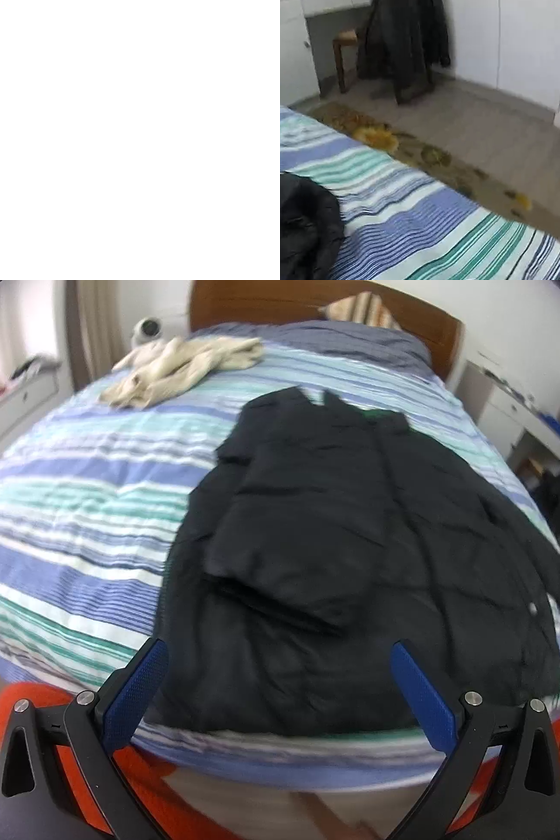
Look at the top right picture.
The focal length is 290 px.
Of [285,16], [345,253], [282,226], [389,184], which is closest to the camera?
[282,226]

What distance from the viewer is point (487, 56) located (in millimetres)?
1706

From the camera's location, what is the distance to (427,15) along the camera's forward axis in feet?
5.145

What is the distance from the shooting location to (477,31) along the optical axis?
1.662 m

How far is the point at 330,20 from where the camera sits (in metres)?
1.777

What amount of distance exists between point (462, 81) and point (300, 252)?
6.097ft

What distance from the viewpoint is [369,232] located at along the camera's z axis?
24.9 cm

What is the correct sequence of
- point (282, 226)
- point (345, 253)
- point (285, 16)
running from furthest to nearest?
point (285, 16)
point (345, 253)
point (282, 226)

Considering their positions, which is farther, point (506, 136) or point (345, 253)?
point (506, 136)

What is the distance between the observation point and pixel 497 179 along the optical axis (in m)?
1.136

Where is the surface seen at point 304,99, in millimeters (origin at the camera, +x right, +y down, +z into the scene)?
(-736, -285, 1751)

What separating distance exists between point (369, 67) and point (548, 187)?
117.3 cm

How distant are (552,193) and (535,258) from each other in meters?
0.921

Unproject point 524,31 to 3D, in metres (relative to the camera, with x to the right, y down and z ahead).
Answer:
(0.615, -0.639, 1.469)

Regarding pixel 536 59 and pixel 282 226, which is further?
pixel 536 59

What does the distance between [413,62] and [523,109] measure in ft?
2.370

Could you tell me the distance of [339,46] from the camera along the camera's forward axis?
5.762 ft

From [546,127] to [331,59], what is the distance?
146.7cm

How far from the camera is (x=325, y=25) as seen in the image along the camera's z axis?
1.768 meters

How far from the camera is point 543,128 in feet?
5.035

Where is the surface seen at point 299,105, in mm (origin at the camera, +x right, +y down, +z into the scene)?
(-767, -249, 1736)

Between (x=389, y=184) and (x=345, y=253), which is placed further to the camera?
(x=389, y=184)

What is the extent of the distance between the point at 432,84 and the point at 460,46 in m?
0.363
